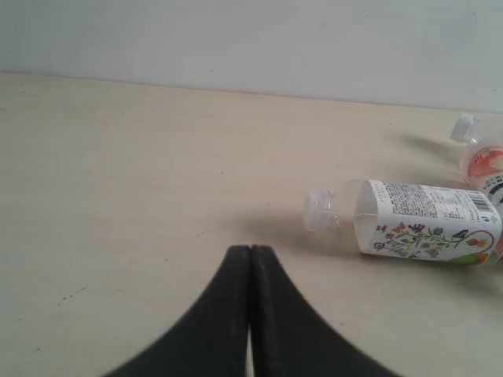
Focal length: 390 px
[request] how far is the flowered white label off the gripper centerline, left or right?
[reply] 5.9 inches to the right.
[request] if the hand moves 20 inches straight ahead, does it still fall short of the flowered white label
Return a boolean.
[reply] False
